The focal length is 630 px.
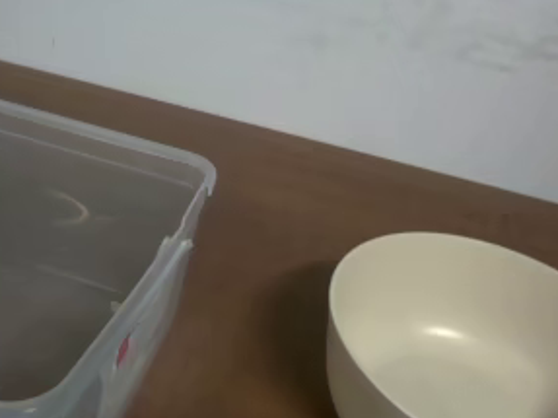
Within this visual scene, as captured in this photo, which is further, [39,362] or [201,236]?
[201,236]

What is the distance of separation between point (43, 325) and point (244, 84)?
35.0 centimetres

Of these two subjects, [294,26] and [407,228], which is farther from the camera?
[294,26]

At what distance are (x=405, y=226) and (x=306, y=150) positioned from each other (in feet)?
0.443

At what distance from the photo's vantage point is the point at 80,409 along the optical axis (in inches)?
7.60

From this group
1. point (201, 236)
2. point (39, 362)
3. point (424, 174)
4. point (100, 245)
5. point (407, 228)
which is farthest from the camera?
point (424, 174)

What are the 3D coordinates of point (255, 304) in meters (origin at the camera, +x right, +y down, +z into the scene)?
(-0.015, 0.060, 0.400)

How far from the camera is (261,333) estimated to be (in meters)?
0.378

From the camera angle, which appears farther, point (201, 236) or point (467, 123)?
point (467, 123)

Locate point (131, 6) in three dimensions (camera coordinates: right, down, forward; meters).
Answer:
(-0.145, -0.198, 0.603)

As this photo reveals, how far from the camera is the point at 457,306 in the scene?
1.278ft

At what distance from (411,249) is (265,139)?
0.274 meters

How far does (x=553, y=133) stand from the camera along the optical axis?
58.8cm

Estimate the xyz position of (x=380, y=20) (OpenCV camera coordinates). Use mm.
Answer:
(90, -170, 568)

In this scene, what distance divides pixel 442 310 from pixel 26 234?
25.3cm

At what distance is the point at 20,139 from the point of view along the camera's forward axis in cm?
33.3

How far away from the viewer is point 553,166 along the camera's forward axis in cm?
60.4

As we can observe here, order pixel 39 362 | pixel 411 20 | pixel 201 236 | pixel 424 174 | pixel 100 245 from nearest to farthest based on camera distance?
pixel 39 362 → pixel 100 245 → pixel 201 236 → pixel 411 20 → pixel 424 174

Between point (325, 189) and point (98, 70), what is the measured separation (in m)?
0.276

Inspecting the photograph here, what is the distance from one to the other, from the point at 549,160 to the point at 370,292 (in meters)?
0.326

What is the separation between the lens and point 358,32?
57.6 cm

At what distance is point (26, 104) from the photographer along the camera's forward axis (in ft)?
1.896

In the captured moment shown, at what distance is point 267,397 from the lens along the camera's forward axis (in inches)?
13.24
